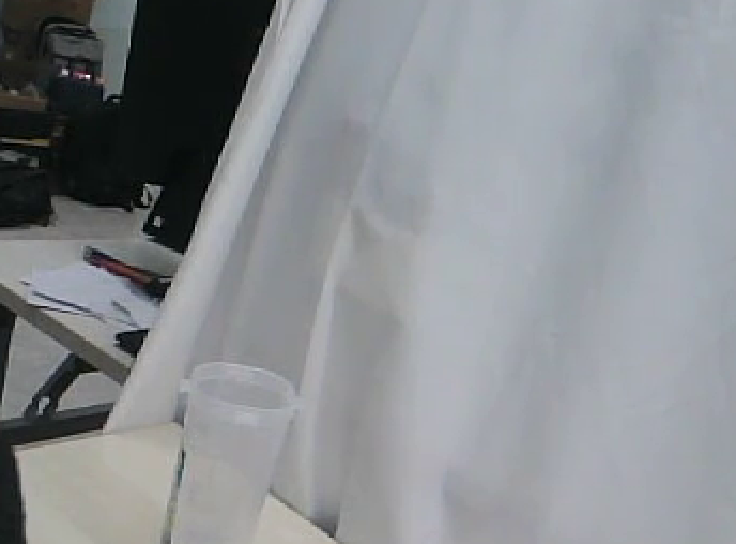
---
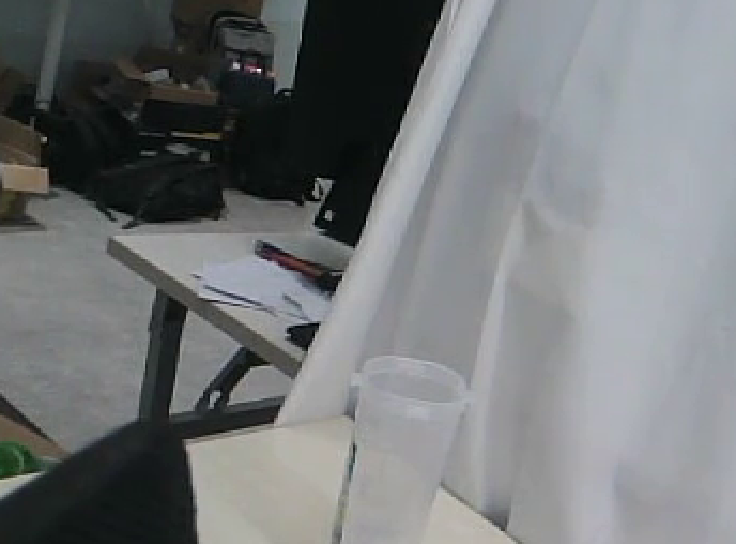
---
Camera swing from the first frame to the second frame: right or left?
left
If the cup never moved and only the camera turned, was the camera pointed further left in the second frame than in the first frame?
yes
